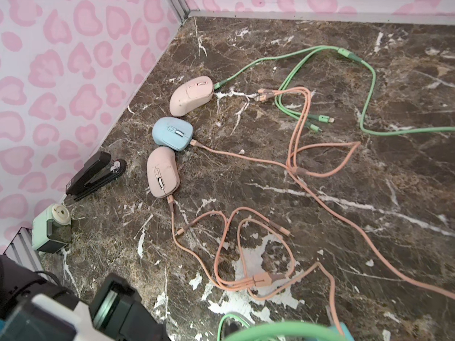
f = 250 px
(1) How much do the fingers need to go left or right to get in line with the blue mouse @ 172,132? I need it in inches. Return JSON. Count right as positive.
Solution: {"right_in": -1.8}
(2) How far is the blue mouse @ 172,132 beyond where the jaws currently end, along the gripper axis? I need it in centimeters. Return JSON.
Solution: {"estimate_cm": 41.2}
